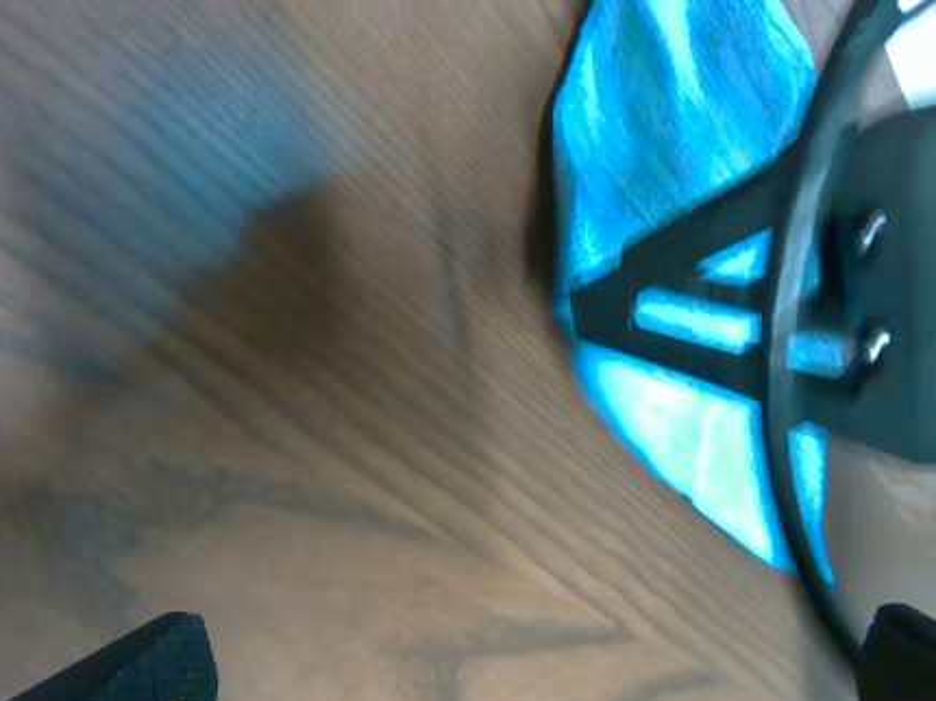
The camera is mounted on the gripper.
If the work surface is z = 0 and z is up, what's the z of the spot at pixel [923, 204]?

It's 14.0 centimetres up.

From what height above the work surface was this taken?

It's 17.4 centimetres up.

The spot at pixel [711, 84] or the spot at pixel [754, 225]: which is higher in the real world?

It's the spot at pixel [754, 225].

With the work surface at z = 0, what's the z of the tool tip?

The tips are 10.6 centimetres up.

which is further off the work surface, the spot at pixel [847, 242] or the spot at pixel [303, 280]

It's the spot at pixel [847, 242].

